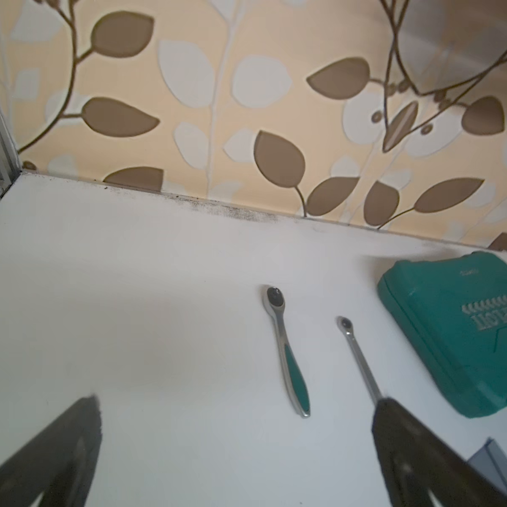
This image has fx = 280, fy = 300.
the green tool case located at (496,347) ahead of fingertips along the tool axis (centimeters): 20.3
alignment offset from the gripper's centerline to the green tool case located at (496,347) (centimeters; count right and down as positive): (32.5, 17.1)
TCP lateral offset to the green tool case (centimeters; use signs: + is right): 32.5
